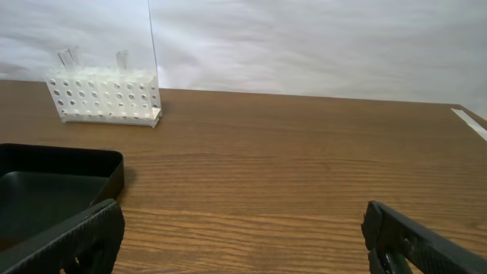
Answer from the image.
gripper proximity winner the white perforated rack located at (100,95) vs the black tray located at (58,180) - the black tray
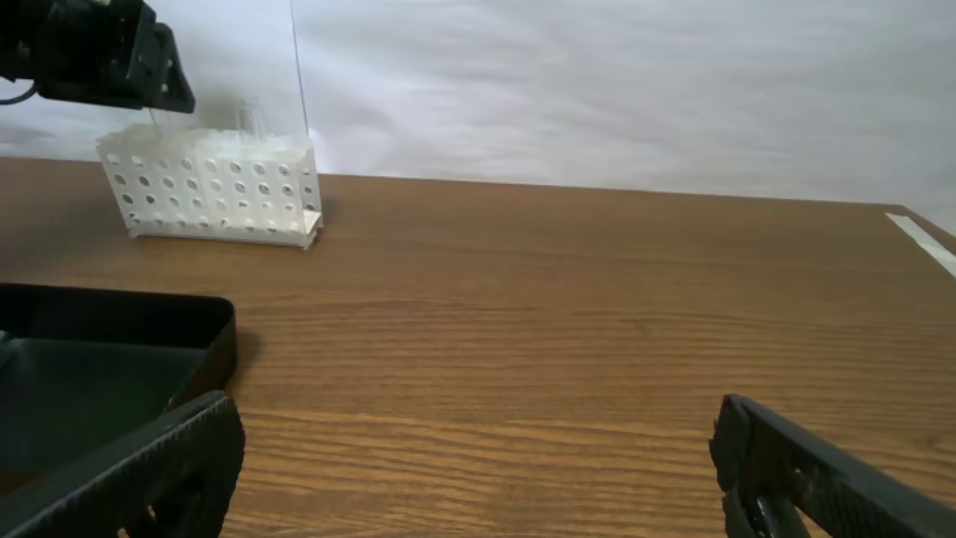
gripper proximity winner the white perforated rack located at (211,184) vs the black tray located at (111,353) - the black tray
